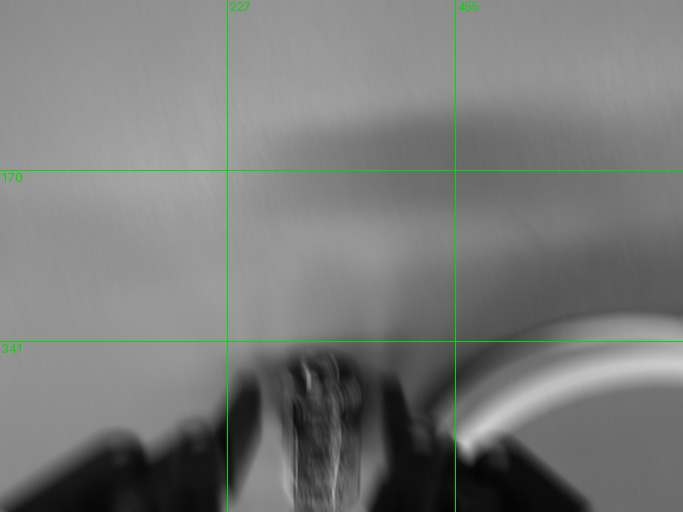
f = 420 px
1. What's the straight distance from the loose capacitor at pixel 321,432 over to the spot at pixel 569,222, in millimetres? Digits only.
112
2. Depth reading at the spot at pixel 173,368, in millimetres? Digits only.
167
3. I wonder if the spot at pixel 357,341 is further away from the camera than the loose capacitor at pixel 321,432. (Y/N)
Y
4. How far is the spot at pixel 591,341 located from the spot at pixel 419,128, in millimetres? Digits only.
96
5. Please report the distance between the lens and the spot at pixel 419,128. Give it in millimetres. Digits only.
141
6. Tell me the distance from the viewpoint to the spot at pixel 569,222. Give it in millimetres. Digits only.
144
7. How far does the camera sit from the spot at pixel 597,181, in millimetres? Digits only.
141
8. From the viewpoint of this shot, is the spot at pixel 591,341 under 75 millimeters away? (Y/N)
N
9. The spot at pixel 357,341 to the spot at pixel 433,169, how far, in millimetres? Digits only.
70
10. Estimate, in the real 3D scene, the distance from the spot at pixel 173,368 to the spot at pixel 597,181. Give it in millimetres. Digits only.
174
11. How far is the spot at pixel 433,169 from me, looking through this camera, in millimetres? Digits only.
143
